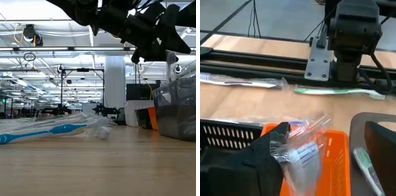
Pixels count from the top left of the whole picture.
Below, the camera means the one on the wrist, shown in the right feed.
### What lateral offset separates the black bin near (211, 141) from the gripper's fingertips? Roughly is fine.
Left by 156mm

### How far should I advance the hand so its fingertips are level with the black bin near (211, 141)? Roughly is fine.
135mm

### up or down in the cam view to aim at the black bin near (211, 141)
Down

